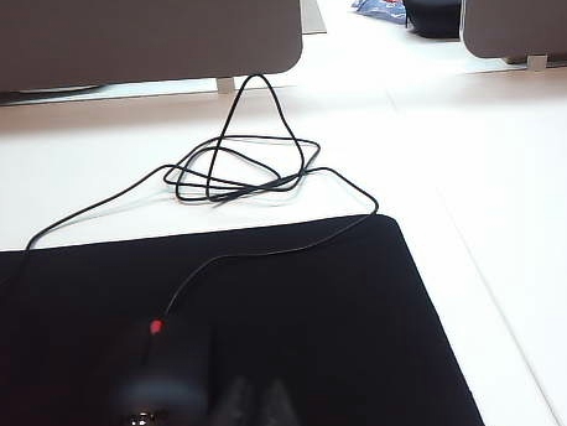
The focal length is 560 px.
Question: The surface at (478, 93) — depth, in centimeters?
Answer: I'd say 64.9 centimeters.

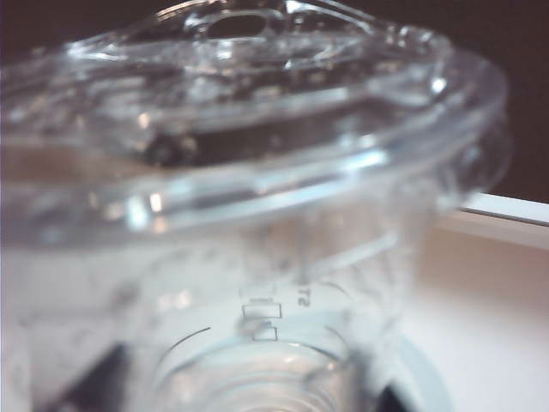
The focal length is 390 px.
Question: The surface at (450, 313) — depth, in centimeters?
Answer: I'd say 20.9 centimeters.

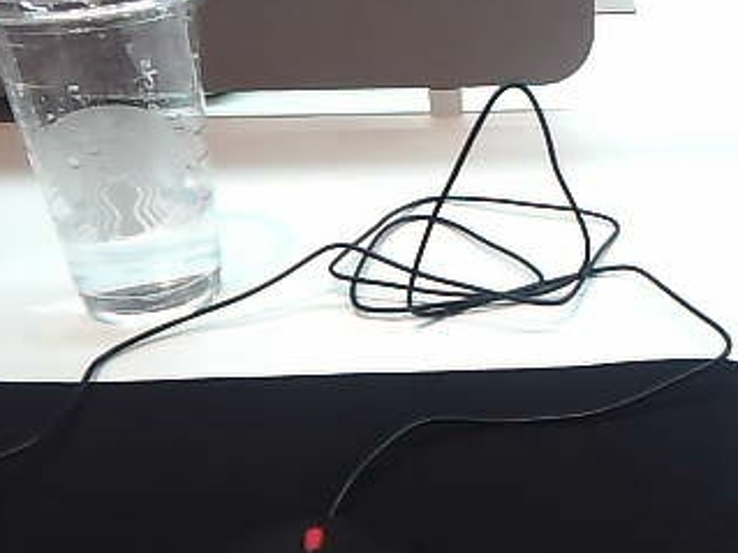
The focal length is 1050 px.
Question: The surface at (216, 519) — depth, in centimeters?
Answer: I'd say 36.0 centimeters.

